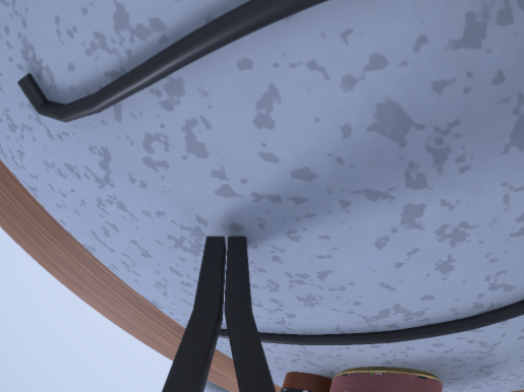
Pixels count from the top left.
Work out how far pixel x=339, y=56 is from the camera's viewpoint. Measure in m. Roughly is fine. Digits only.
0.06
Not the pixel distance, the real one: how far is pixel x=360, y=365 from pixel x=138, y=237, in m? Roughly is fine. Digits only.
0.16
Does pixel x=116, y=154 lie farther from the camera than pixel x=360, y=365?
no
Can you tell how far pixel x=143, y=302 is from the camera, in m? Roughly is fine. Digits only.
0.23
